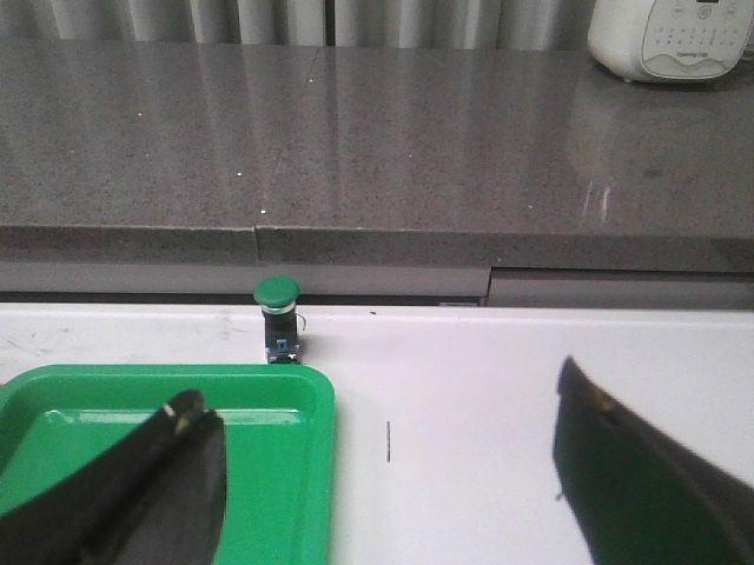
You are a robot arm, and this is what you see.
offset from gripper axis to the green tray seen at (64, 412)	10.0 in left; 8.0 in down.
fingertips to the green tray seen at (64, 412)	17.4 in.
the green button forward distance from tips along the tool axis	14.0 in.
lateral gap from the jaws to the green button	3.5 in left.
